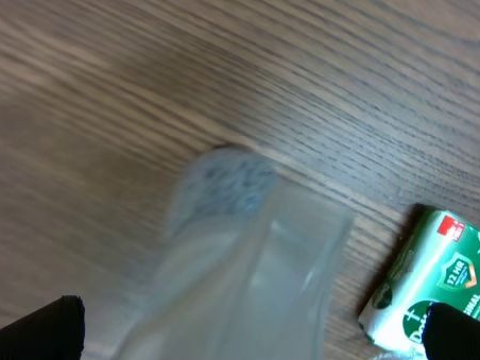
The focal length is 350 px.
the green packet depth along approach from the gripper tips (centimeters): 8.4
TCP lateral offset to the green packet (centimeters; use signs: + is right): 11.1
